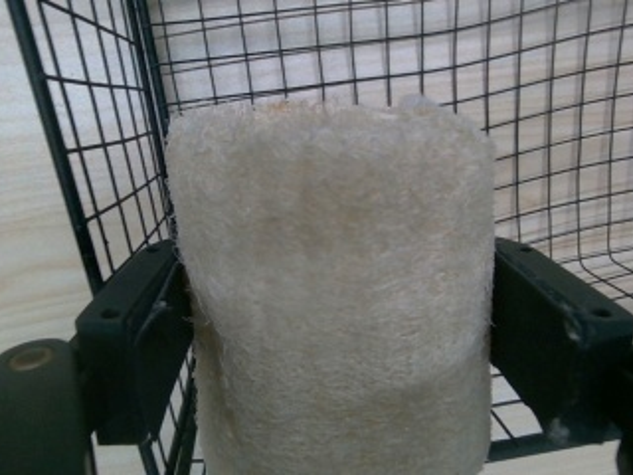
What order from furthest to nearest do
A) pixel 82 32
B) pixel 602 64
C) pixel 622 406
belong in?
pixel 602 64 > pixel 82 32 > pixel 622 406

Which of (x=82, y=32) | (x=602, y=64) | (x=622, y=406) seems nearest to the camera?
(x=622, y=406)

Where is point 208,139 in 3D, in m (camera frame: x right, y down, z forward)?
(-0.017, -0.016, 0.068)

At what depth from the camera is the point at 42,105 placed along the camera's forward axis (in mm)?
71

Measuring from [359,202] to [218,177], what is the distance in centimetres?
2.3

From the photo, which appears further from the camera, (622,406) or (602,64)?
(602,64)

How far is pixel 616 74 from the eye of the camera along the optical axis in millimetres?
173

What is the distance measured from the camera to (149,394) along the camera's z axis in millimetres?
70

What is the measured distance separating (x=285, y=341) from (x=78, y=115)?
12.4 centimetres

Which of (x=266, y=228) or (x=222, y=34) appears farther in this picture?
(x=222, y=34)

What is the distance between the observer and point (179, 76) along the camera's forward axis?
0.148 m

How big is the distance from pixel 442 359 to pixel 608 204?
154mm

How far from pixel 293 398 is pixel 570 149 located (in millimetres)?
163

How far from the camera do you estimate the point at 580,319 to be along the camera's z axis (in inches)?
2.70

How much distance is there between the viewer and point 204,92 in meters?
0.151

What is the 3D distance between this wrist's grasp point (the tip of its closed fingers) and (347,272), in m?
0.044

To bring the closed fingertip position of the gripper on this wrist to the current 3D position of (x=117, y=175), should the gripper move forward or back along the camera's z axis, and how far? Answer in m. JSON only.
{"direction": "forward", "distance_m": 0.040}

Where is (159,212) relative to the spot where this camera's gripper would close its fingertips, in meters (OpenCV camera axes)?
(-0.063, -0.017, 0.047)

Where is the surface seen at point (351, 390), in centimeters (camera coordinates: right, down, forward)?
(0.6, 2.7, 7.5)

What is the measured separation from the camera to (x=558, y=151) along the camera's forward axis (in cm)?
17.9

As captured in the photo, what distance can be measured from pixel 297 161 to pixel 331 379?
1.47 inches

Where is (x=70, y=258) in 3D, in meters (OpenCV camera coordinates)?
(-0.095, 0.008, 0.160)

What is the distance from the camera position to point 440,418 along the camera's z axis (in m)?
0.080

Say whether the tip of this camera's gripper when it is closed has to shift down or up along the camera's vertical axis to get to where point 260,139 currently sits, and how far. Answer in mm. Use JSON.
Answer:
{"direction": "up", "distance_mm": 23}

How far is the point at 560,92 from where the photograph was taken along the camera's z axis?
17.2cm

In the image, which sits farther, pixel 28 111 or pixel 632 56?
pixel 632 56

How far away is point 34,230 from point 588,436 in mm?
175
